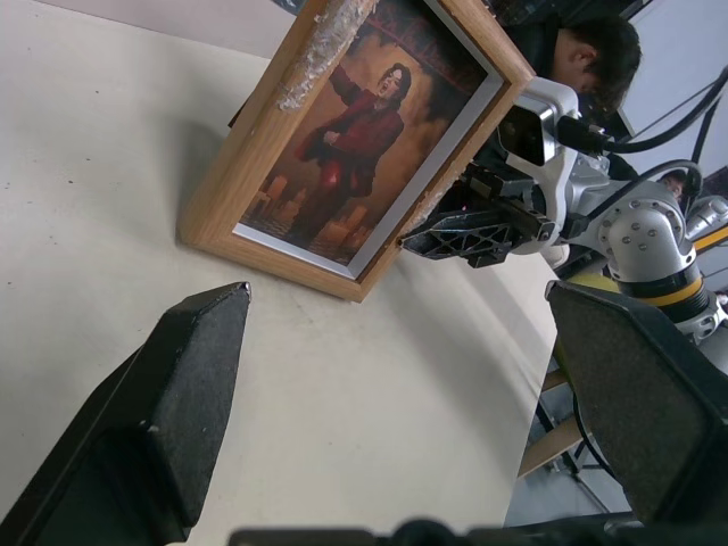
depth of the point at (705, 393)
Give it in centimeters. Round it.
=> 6 cm
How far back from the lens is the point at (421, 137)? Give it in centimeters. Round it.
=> 25 cm
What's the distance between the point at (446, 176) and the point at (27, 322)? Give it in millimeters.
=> 206 mm
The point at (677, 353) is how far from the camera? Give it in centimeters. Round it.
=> 7 cm
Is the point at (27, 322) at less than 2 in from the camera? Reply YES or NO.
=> NO
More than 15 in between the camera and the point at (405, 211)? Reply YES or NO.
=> NO
